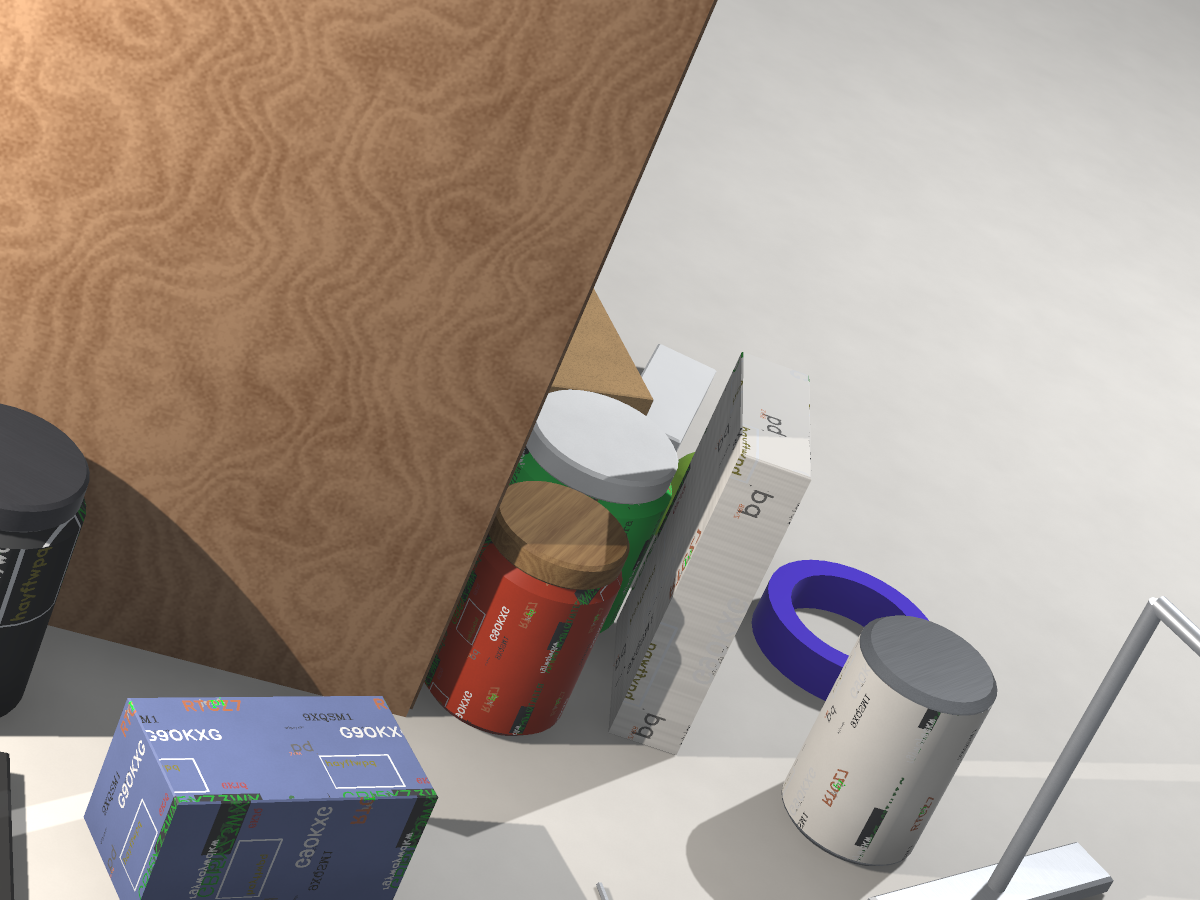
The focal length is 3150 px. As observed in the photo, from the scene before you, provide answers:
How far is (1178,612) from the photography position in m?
1.494

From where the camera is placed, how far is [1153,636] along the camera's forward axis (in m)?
1.887

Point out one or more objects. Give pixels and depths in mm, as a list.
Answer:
- can (888, 740): 1544 mm
- box (258, 799): 1343 mm

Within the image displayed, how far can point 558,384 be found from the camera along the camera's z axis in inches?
68.68

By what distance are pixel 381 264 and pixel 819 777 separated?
1.187ft

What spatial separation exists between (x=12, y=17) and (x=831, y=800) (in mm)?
563

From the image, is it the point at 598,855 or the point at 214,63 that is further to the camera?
the point at 598,855

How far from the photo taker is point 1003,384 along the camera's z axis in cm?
208.9

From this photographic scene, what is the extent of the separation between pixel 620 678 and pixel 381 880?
24.8cm

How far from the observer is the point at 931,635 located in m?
1.578

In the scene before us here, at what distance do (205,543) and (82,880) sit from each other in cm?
18.9

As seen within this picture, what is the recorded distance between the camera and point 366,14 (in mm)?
1342

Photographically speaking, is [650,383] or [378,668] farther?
[650,383]

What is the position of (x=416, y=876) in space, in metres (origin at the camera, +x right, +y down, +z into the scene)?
(-0.085, 0.197, 1.455)

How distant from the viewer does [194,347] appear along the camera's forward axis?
142.8 cm

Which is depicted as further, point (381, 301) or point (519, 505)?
point (519, 505)

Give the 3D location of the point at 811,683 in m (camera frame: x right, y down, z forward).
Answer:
(0.114, 0.126, 1.698)

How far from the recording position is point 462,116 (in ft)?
4.500
